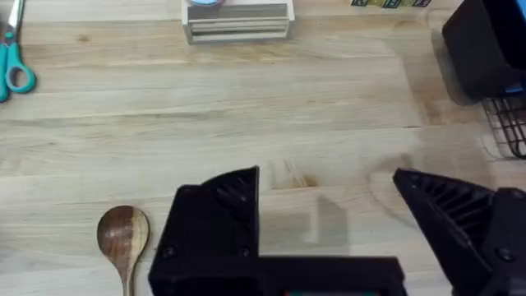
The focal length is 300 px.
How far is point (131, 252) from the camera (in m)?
0.42
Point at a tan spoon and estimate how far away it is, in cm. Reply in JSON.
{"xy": [123, 229], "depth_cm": 42.9}
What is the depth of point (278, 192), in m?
0.47
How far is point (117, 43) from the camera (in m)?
0.53
